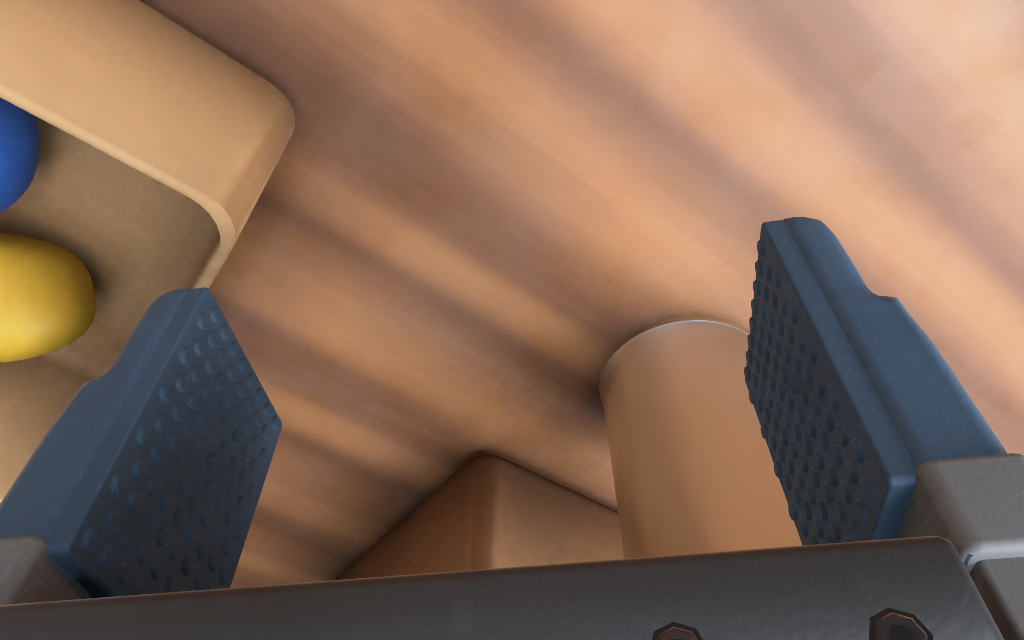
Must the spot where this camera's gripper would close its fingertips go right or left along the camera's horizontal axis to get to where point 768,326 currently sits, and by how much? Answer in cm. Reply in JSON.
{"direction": "right", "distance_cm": 4.6}

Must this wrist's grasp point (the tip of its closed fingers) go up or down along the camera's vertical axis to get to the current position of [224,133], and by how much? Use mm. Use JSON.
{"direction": "up", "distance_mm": 45}

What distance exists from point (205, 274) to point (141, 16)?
6.6 cm

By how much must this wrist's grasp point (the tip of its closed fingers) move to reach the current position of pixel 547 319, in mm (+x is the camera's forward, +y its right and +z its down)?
(109, 16, -3)

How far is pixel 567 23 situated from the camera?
176 mm

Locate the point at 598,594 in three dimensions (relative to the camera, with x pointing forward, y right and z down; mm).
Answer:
(63, 8, 25)

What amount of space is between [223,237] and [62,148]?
87 millimetres

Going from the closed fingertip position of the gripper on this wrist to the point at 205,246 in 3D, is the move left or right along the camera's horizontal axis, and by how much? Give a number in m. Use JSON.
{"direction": "left", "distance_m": 0.091}

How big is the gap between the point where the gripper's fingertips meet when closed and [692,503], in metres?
0.089

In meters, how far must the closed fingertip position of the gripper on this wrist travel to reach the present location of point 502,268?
0.097

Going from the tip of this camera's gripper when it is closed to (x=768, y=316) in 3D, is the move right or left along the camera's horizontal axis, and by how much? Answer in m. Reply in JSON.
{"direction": "right", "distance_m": 0.045}

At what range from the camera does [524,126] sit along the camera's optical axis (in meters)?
0.194

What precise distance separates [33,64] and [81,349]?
140 millimetres

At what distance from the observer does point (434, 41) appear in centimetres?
17.9

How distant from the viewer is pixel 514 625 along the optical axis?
0.062m

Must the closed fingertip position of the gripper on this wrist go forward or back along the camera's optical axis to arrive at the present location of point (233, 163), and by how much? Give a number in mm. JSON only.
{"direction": "forward", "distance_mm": 21}

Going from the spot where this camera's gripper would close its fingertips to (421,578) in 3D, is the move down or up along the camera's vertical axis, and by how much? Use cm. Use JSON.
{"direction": "down", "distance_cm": 2.2}

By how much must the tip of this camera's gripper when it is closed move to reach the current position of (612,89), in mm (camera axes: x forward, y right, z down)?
(56, 31, -65)

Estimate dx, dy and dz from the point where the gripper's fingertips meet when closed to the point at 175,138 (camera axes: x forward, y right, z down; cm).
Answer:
(1.4, -6.6, -4.1)

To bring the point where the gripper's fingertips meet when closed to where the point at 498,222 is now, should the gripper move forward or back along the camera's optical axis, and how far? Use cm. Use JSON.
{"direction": "forward", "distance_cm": 8.4}
